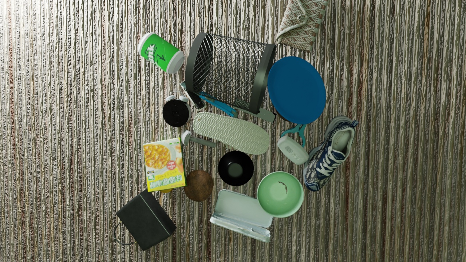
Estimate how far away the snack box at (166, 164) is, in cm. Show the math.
Edges: (161, 140), (166, 189)
Real span across the view ≈ 16.7 cm
Span in pixels = √((166 − 161)² + (189 − 140)²) = 49 px
Focal length ≈ 330 px
Distance from the camera = focal length × real span / span in pixels = 330 × 16.7 / 49 = 112.5 cm
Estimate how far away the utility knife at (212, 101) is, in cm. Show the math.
Edges: (180, 84), (237, 115)
Real span across the view ≈ 21.8 cm
Span in pixels = √((237 − 180)² + (115 − 84)²) = 65 px
Distance from the camera = focal length × real span / span in pixels = 330 × 21.8 / 65 = 110.7 cm
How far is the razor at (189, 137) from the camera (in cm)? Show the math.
Edges: (181, 140), (215, 143)
Real span across the view ≈ 11.6 cm
Span in pixels = √((215 − 181)² + (143 − 140)²) = 34 px
Distance from the camera = focal length × real span / span in pixels = 330 × 11.6 / 34 = 112.6 cm
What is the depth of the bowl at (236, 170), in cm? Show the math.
Edges: (217, 167), (254, 167)
Real span across the view ≈ 12.2 cm
Span in pixels = 254 − 217 = 37 px
Distance from the camera = focal length × real span / span in pixels = 330 × 12.2 / 37 = 108.8 cm
